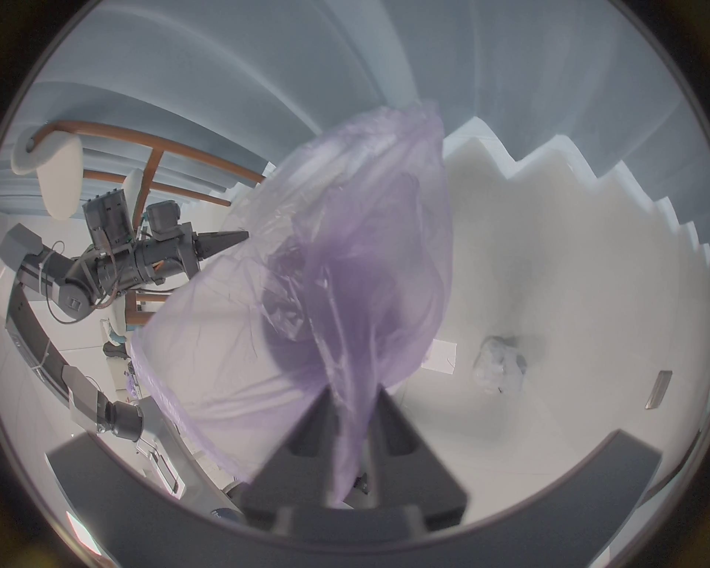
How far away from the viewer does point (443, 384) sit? Maybe 0.372 m.
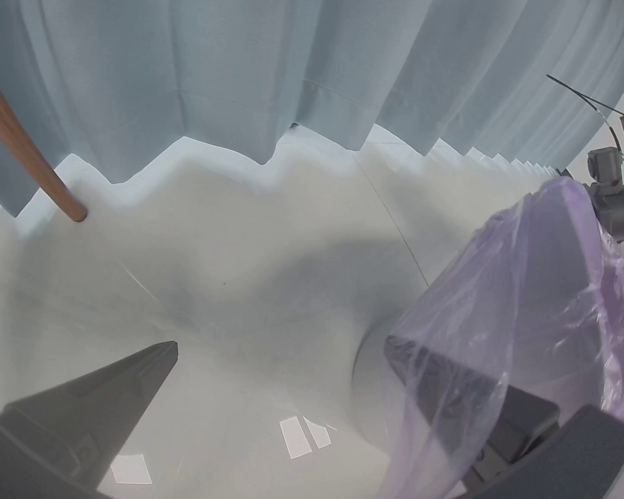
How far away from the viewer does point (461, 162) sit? Maybe 0.582 m.
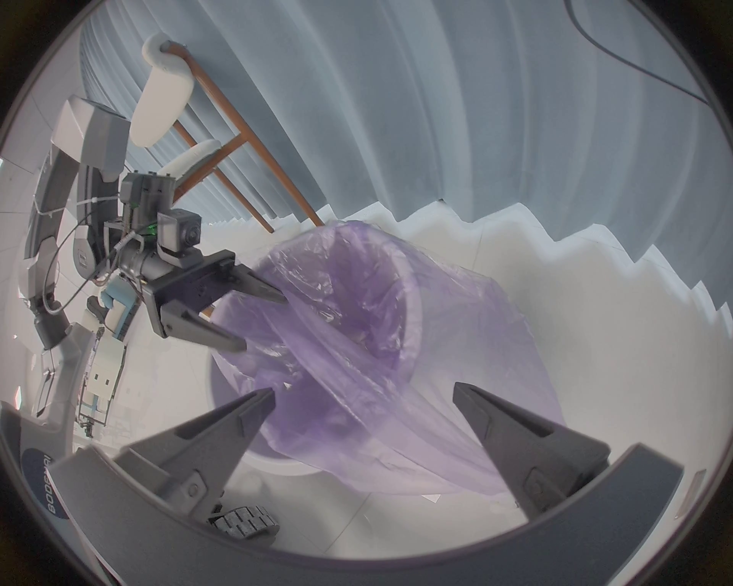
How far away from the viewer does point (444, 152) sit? Maybe 0.323 m.
